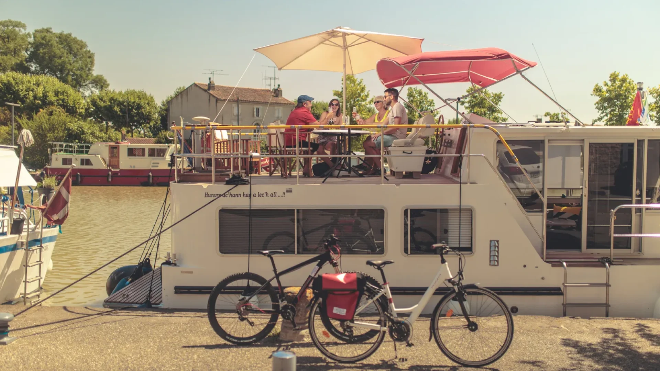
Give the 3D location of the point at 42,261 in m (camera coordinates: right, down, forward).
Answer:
(-5.79, 1.53, 11.17)

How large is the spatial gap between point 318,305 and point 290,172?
4.26 m

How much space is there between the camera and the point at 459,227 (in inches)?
302

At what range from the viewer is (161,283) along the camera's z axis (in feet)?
30.8

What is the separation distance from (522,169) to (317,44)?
15.5 feet

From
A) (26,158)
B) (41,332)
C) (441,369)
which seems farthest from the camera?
(26,158)

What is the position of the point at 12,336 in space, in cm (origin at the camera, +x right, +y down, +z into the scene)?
(-364, 173, 636)

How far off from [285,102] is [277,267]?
65653 millimetres

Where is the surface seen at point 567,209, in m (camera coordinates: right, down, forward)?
(3.43, 0.35, 8.02)

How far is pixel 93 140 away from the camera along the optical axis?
60.6 meters

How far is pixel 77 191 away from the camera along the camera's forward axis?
39594 millimetres

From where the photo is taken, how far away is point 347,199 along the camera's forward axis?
765 centimetres

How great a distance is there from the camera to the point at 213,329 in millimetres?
6184

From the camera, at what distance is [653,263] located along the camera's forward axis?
7.81 m

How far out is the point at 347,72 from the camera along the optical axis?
11.2 m

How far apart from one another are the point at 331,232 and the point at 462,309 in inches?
106

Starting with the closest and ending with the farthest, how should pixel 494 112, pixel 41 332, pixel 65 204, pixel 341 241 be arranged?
pixel 41 332
pixel 341 241
pixel 65 204
pixel 494 112

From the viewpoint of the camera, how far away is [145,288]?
9211 mm

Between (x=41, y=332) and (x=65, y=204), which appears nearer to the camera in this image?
(x=41, y=332)

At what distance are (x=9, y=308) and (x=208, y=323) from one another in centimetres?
314

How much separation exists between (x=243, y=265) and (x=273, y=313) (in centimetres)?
190

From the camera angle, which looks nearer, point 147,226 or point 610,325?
point 610,325

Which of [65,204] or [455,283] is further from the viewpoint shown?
[65,204]
